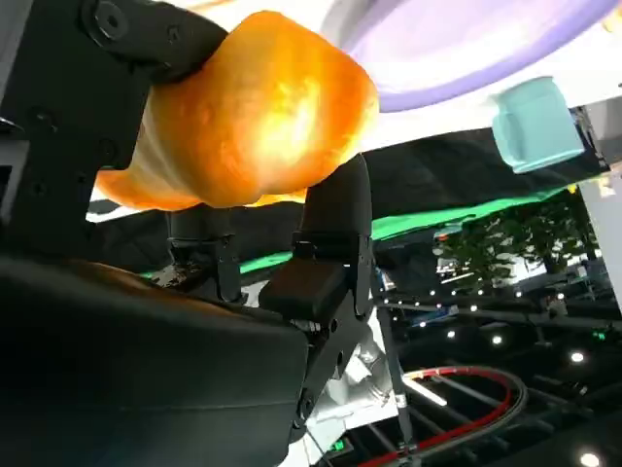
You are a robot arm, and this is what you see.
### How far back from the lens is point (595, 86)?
0.53 m

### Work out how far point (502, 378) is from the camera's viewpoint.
4.53 m

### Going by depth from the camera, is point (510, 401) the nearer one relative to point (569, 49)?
No

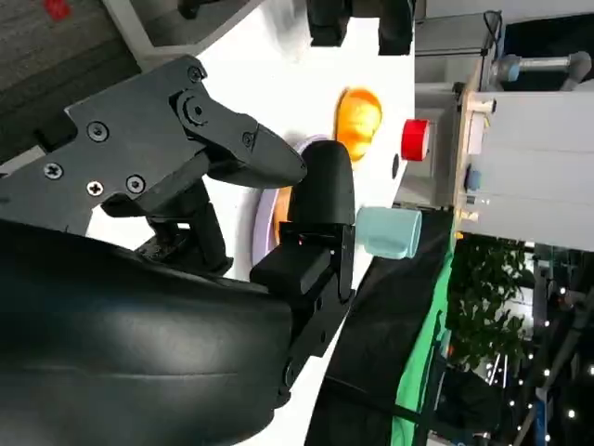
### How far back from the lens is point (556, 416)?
4.55 m

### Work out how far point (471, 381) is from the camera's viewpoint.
3.25 m

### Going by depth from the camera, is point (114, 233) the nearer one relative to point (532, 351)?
Yes

